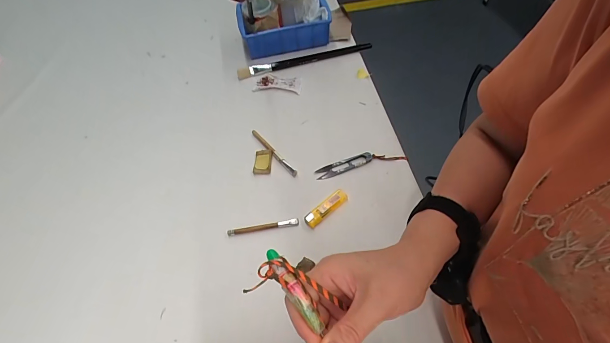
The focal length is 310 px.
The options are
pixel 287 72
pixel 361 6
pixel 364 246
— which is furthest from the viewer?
pixel 361 6

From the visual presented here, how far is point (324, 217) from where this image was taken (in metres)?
0.497

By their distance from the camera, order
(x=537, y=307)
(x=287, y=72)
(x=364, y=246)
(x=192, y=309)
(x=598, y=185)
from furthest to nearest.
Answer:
(x=287, y=72) > (x=364, y=246) > (x=192, y=309) > (x=537, y=307) > (x=598, y=185)

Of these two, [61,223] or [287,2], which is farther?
[287,2]

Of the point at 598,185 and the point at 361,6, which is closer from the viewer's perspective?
the point at 598,185

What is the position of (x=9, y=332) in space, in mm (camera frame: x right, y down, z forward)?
(-425, 231, 460)

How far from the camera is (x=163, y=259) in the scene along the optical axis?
1.596 feet

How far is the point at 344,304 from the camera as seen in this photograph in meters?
0.244

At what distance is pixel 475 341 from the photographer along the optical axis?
0.312 m

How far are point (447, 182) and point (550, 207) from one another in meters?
0.131

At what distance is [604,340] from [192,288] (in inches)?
17.42

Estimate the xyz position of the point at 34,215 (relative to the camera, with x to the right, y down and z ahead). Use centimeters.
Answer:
(-45.4, 7.5, 54.1)

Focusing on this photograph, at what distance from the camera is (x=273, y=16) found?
2.237ft

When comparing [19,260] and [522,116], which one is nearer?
[522,116]

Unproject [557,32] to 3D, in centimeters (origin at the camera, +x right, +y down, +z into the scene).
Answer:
(19.4, -10.6, 23.7)

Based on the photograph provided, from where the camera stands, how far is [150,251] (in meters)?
0.504

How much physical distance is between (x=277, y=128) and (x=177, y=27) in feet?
1.257

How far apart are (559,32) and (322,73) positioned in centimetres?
47.7

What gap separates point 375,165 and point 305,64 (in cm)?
29.4

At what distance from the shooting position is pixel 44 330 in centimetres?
45.3

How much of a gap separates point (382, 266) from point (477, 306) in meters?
0.137

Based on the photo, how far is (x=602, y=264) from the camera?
6.62 inches

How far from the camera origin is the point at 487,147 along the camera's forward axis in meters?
0.330
